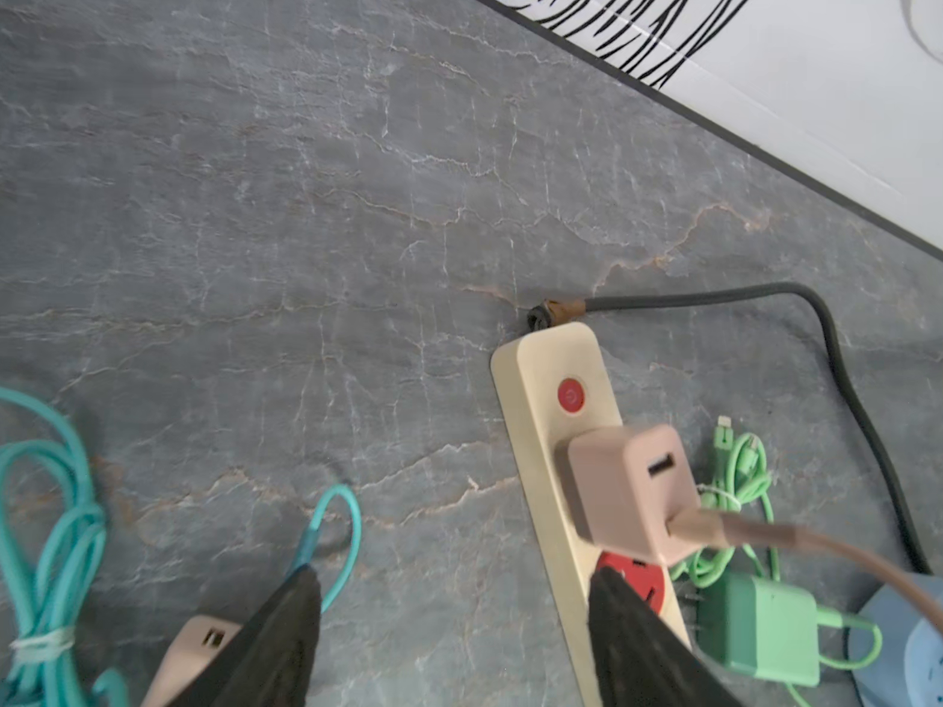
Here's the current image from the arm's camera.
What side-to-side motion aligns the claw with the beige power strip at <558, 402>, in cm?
4.7cm right

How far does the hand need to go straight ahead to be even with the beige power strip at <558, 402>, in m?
roughly 0.092m

